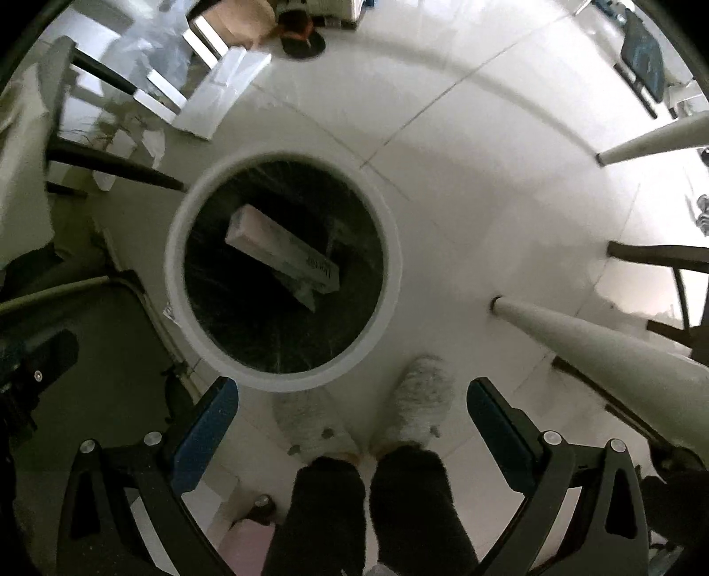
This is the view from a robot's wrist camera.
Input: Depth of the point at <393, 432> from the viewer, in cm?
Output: Depth: 47.3cm.
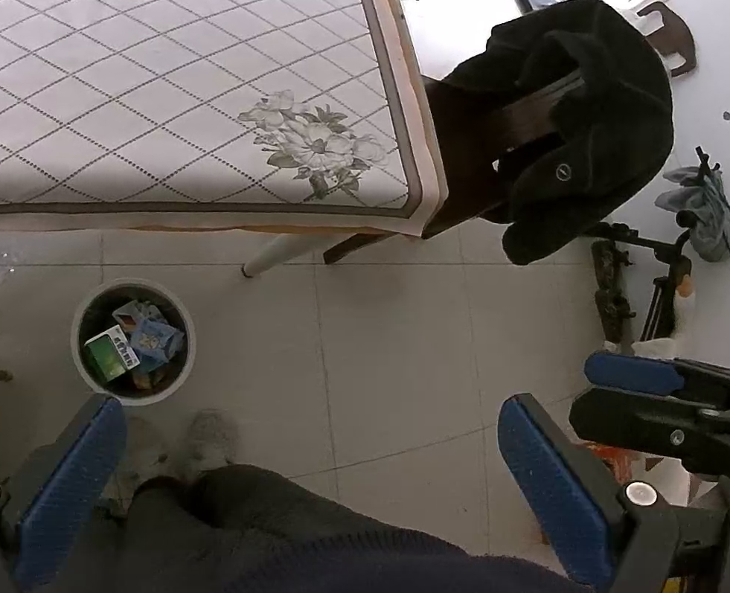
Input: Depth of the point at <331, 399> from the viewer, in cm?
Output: Depth: 126.8cm.
